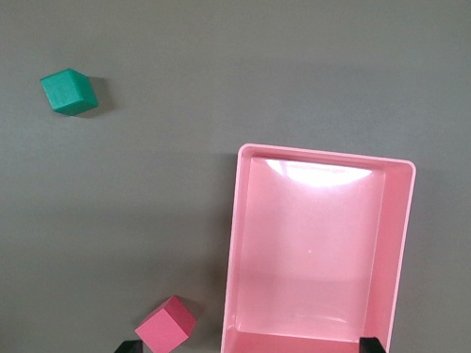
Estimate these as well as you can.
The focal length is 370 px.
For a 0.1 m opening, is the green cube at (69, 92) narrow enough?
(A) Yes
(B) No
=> (A) Yes
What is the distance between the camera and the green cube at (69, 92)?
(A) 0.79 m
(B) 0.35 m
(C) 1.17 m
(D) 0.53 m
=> (D) 0.53 m
